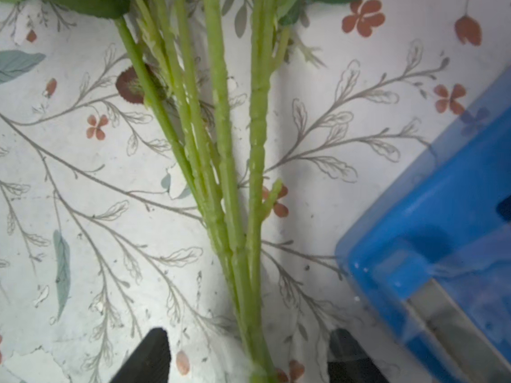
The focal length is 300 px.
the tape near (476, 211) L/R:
right
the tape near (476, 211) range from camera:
8 cm
